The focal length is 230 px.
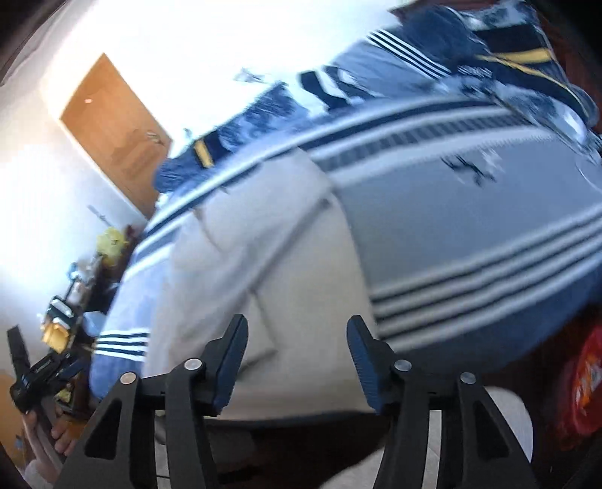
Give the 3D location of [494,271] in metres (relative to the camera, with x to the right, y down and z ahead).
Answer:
(0.253, 0.017, 0.214)

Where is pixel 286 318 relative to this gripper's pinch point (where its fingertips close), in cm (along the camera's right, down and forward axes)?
(-1.5, 4.9, 19.0)

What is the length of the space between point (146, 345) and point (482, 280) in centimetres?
65.1

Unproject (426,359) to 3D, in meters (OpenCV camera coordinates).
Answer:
(0.142, 0.111, 0.208)

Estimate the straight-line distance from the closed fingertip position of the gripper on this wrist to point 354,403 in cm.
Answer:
16.5

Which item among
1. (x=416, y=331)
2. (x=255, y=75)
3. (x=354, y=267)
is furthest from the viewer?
(x=255, y=75)

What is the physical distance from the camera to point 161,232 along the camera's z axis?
827 millimetres

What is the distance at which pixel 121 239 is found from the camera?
4.830 ft

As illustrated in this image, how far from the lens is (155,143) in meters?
1.762

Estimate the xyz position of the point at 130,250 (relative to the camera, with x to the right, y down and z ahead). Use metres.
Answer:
(-1.381, -0.067, 1.562)

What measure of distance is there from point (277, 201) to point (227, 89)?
4.278ft

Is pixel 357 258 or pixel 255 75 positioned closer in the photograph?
pixel 357 258

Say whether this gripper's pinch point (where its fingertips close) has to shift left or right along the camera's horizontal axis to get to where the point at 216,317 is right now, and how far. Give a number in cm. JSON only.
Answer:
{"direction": "left", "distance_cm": 13.3}

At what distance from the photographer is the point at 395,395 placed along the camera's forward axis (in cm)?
6.3

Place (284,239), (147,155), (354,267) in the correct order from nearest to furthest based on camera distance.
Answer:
(354,267) < (284,239) < (147,155)

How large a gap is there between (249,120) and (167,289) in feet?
2.755

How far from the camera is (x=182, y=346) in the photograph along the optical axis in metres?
0.358

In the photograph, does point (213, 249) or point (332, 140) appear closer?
point (213, 249)

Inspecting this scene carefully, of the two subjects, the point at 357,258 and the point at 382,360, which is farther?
the point at 357,258

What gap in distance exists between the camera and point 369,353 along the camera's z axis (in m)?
0.084

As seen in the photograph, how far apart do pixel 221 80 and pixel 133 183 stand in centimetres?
153.1

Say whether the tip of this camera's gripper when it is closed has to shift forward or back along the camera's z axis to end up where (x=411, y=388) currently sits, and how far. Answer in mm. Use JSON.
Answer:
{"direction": "back", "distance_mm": 69}

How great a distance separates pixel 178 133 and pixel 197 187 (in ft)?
2.319

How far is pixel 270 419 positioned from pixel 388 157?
522 millimetres

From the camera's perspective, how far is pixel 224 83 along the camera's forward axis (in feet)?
4.521

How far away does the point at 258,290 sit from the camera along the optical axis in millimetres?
365

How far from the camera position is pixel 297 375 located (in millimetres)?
264
